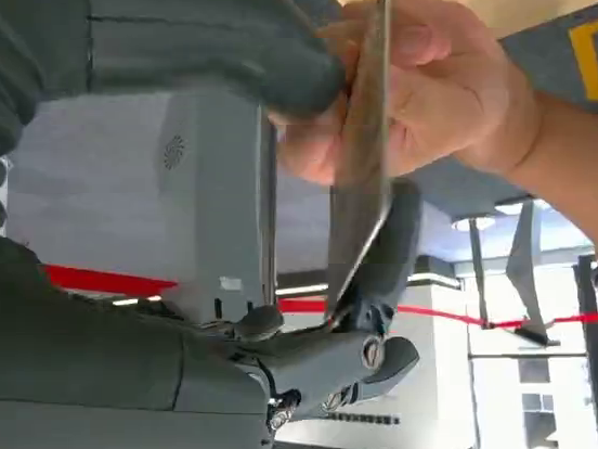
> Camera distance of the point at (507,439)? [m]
4.87 m
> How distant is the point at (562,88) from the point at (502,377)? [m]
4.04 m
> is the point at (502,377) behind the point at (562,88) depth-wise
yes
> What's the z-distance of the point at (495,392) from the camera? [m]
5.04 m
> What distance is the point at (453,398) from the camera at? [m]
4.84 m
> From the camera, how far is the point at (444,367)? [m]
4.86 m
